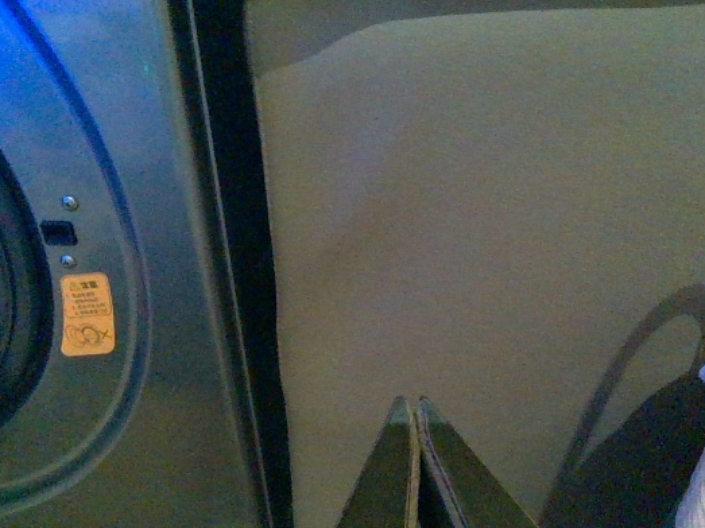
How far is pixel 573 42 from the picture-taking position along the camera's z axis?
0.876 ft

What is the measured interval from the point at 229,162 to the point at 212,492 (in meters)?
0.260

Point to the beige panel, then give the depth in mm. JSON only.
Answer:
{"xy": [489, 229], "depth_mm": 316}

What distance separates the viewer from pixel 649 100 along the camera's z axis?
27.8cm

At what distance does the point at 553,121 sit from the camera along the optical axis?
285 mm

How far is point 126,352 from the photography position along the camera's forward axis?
35.4 centimetres

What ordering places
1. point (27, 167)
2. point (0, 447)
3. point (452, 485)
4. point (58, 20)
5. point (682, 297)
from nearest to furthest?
point (452, 485) < point (58, 20) < point (27, 167) < point (682, 297) < point (0, 447)

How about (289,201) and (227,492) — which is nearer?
(289,201)

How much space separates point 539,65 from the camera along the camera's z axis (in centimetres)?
27.2

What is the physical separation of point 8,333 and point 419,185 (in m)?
0.284

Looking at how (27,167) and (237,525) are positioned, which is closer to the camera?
(27,167)

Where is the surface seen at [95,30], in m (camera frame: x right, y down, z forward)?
(-0.121, -0.110, 0.256)

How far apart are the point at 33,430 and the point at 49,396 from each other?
40mm

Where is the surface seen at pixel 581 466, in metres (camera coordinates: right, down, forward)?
(0.179, 0.158, 0.408)

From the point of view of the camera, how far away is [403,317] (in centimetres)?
35.0

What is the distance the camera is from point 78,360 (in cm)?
36.3

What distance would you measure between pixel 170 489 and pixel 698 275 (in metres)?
0.403

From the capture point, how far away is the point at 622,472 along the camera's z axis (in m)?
0.408
